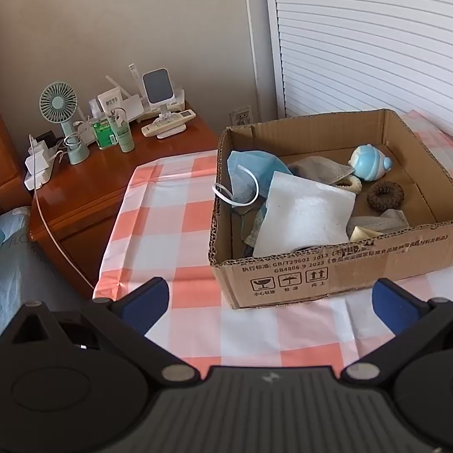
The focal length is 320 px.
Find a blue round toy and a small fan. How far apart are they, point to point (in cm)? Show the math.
Blue round toy: at (369, 161), depth ≈ 38.2 cm
Small fan: at (57, 99), depth ≈ 59.8 cm
Difference in the image plane ≈ 66.8 cm
Depth difference = 59.8 - 38.2 = 21.6 cm
Straight-line distance = √(difference in the image plane² + depth difference²) = √(66.8² + 21.6²) = 70.2 cm
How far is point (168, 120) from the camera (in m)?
0.714
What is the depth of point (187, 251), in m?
0.373
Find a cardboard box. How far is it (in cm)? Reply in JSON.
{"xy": [268, 287], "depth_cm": 28.1}
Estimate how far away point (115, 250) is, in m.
0.384
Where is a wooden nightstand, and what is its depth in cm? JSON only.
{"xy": [81, 199], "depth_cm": 57.2}
